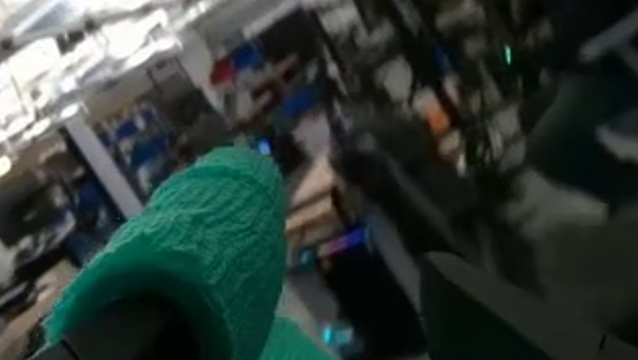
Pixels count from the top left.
Prompt: What's the depth to point column 502, row 293, in millimetres? Answer in JSON.
Response: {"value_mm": 89}

Prompt: Depth-wise, which is further back, point column 622, row 300 or point column 431, row 208? Answer in JSON.
Response: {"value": "point column 431, row 208"}

Prompt: is point column 240, row 291 nearer to camera compared to point column 129, row 7
Answer in JSON.
Response: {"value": true}

Prompt: Can you see whether point column 153, row 98 or point column 3, row 196 is farther from the camera? Answer in JSON.
Response: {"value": "point column 153, row 98"}

